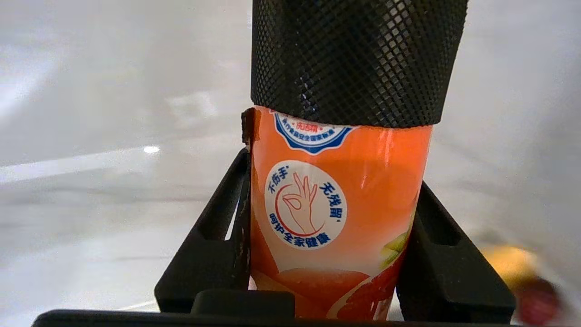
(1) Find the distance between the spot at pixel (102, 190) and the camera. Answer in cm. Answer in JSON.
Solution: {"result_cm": 39.8}
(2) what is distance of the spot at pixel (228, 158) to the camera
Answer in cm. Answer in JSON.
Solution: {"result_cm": 42.2}
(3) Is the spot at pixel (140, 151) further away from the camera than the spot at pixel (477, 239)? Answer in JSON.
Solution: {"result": false}
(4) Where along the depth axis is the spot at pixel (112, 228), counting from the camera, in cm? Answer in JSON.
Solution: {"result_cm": 42.7}
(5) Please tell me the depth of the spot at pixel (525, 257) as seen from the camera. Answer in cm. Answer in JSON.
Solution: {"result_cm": 58.5}
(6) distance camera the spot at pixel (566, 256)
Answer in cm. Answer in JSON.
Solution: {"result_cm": 56.2}
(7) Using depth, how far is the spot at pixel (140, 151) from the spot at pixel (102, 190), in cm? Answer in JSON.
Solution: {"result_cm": 7.8}
